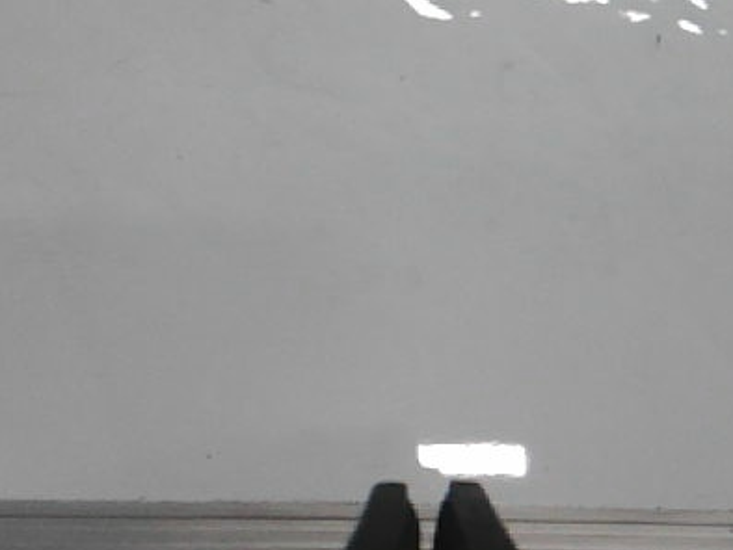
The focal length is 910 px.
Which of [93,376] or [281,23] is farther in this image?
[281,23]

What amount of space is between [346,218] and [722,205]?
3.75 inches

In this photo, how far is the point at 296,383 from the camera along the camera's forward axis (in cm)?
21.5

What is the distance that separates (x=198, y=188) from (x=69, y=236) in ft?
0.10

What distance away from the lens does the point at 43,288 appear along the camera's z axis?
21.8 cm

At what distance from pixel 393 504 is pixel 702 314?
141 millimetres

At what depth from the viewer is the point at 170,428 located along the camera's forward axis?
0.21 meters

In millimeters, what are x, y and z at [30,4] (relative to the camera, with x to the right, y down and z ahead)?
(-82, -66, 234)

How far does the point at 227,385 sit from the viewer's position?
21.4 cm

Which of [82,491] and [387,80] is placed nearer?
[82,491]

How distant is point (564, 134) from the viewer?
23.2 centimetres

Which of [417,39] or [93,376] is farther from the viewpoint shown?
[417,39]

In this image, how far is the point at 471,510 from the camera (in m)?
0.10

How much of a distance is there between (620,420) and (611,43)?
0.10 meters

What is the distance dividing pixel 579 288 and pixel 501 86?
5.6cm

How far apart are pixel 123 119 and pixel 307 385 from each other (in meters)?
0.08

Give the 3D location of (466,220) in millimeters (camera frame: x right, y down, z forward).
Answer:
(25, -14, 225)

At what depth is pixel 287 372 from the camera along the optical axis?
0.21 m

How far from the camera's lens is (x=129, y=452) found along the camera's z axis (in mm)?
210

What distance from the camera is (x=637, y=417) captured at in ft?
0.71

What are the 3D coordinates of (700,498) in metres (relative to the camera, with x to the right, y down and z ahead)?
(0.079, 0.053, 0.211)
